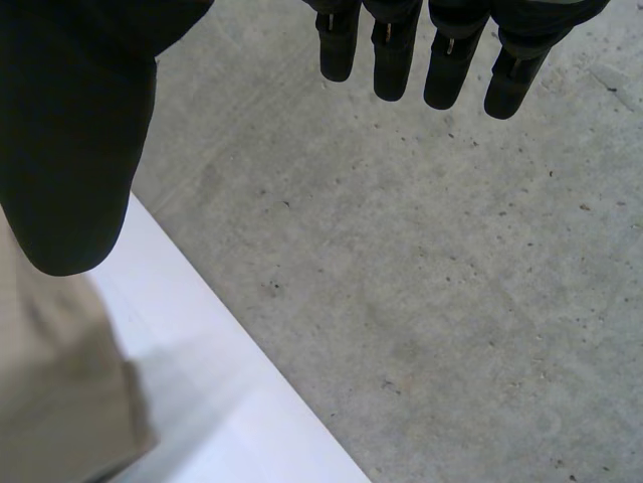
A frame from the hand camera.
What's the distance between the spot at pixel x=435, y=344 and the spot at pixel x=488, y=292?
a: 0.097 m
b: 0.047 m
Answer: a
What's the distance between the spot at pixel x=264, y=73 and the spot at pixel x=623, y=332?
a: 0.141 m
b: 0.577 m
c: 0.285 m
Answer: b
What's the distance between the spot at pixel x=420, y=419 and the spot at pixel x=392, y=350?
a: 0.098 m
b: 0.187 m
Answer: a
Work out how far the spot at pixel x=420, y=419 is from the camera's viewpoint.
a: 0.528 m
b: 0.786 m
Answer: a
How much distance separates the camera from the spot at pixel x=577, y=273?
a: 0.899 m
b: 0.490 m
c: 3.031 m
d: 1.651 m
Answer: b
